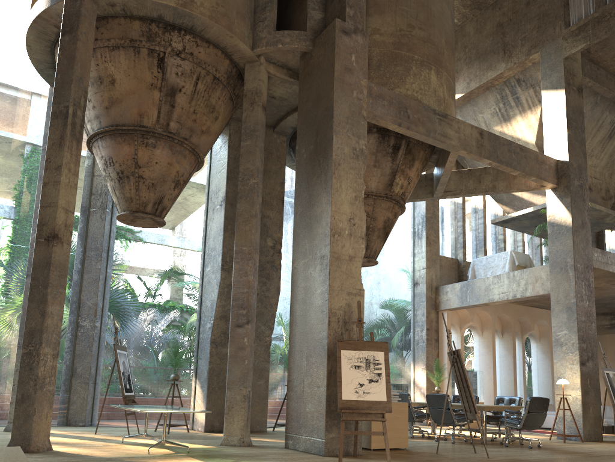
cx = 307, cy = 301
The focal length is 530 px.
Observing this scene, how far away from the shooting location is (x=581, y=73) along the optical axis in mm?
12789

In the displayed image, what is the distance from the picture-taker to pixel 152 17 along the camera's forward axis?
7982mm

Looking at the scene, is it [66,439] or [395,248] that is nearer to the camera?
[66,439]

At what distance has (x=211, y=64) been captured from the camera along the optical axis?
866 centimetres

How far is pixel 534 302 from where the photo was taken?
655 inches

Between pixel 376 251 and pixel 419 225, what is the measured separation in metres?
5.25

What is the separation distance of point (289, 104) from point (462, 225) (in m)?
8.14

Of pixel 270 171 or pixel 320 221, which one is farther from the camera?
pixel 270 171

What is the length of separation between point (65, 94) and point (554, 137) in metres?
10.6

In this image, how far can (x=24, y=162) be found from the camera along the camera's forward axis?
41.5m

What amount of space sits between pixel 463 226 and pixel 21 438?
45.0 feet

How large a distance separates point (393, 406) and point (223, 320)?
397 centimetres

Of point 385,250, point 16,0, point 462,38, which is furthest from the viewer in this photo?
point 385,250

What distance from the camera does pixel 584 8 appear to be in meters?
12.5

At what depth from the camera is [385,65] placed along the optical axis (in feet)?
33.2

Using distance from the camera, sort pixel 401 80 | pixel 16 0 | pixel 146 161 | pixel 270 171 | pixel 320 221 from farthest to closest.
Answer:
pixel 16 0 > pixel 270 171 > pixel 401 80 > pixel 146 161 > pixel 320 221

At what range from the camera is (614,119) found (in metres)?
15.3

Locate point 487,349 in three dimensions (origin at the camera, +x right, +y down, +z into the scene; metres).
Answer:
(5.59, 1.47, 16.40)

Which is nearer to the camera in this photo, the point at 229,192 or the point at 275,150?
the point at 229,192

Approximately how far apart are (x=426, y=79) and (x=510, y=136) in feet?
19.2

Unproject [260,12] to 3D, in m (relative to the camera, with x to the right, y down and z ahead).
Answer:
(-0.77, -4.81, 8.77)

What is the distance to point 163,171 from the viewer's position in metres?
8.78

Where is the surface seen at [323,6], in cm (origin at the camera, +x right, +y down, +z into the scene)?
(26, -491, 877)
